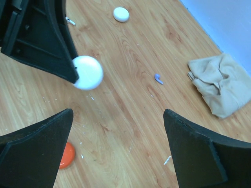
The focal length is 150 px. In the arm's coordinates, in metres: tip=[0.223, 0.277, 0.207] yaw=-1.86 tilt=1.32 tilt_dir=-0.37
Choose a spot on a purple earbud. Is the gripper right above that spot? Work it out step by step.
Purple earbud: at (158, 78)
Where the gripper would land: (95, 140)
Gap right in the image ≈ 0.156 m
Gap up in the image ≈ 0.169 m
Image right, in the arm's axes = (cos(yaw), sin(yaw)) = (cos(-1.86), sin(-1.86)) = (-0.285, -0.958)
Image up, in the arm's axes = (-sin(yaw), cos(yaw)) = (0.958, -0.285)
Move = gap right · image right + gap up · image up = 0.156 · (-0.285, -0.958) + 0.169 · (0.958, -0.285) = (0.117, -0.198) m
Goal = tip + move = (0.223, 0.277) + (0.117, -0.198) = (0.340, 0.079) m
Length of the move = √(0.117² + (-0.198)²) = 0.230 m
Lined up (within 0.02 m)? 0.230 ≥ 0.02, so no
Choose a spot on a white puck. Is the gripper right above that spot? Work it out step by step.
White puck: at (121, 14)
Where the gripper would land: (95, 140)
Gap right in the image ≈ 0.044 m
Gap up in the image ≈ 0.366 m
Image right, in the arm's axes = (cos(yaw), sin(yaw)) = (cos(-1.86), sin(-1.86)) = (-0.285, -0.958)
Image up, in the arm's axes = (-sin(yaw), cos(yaw)) = (0.958, -0.285)
Move = gap right · image right + gap up · image up = 0.044 · (-0.285, -0.958) + 0.366 · (0.958, -0.285) = (0.338, -0.146) m
Goal = tip + move = (0.223, 0.277) + (0.338, -0.146) = (0.561, 0.131) m
Length of the move = √(0.338² + (-0.146)²) = 0.368 m
Lined up (within 0.02 m)? 0.368 ≥ 0.02, so no
